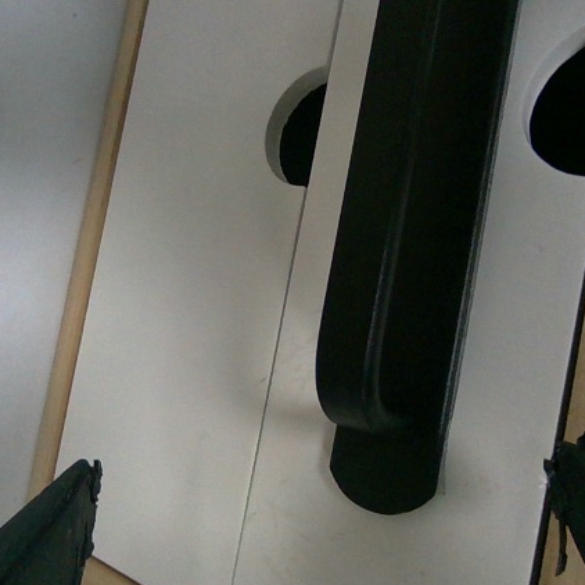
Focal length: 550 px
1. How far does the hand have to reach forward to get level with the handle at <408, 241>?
0.039 metres
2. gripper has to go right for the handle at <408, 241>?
yes
